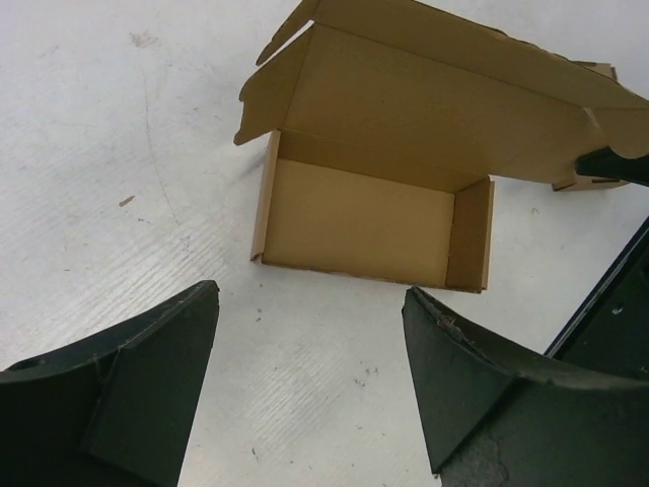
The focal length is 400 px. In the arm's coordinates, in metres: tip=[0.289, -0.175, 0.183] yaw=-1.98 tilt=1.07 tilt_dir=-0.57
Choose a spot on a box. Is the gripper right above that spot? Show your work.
Box: at (398, 101)
Where the gripper would land: (255, 303)
Gap right in the image: about 0.064 m
Gap up in the image: about 0.115 m
Image right, in the arm's axes = (cos(yaw), sin(yaw)) = (cos(-1.98), sin(-1.98)) = (-0.398, -0.917)
Image up, in the arm's axes = (-sin(yaw), cos(yaw)) = (0.917, -0.398)
Move = gap right * image right + gap up * image up = 0.064 * (-0.398, -0.917) + 0.115 * (0.917, -0.398) = (0.080, -0.104) m
Goal = tip + move = (0.289, -0.175) + (0.080, -0.104) = (0.369, -0.279) m
Distance to move = sqrt(0.080^2 + (-0.104)^2) = 0.131 m
Lined up (within 0.02 m)? 0.131 >= 0.02, so no
